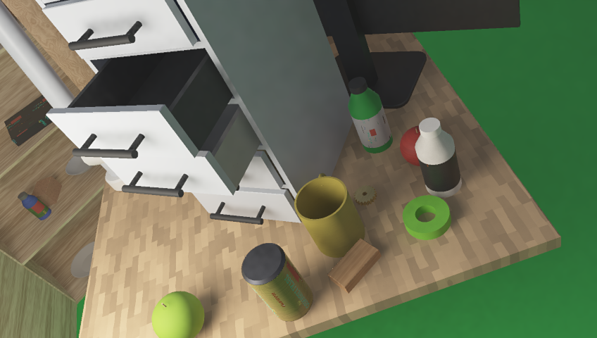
Along the camera's viewing axis, the bottle at (369, 117) is 32.7 inches out.
Measured from the camera, the farther of the point at (241, 211) and the block at (354, 265) is the point at (241, 211).
When the point at (276, 173) and the point at (143, 39) are compared by distance to the camera, the closer is the point at (143, 39).
The photo places the point at (362, 74) at a depth of 39.1 inches.
In the depth comparison of the point at (137, 60) and the point at (404, 331), the closer one is the point at (137, 60).
The point at (178, 177) sits 26.6 inches from the camera.
The 3D distance between the block at (354, 265) and the bottle at (369, 117) comes to 10.1 inches.
